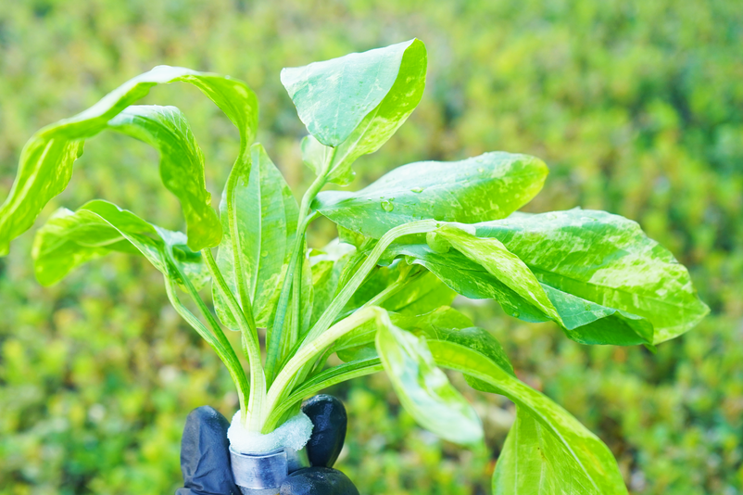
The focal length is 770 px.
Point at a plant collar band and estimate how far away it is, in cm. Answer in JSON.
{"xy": [268, 454], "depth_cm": 22.9}
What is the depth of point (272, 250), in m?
0.237
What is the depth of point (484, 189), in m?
0.228
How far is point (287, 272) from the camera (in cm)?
23.2
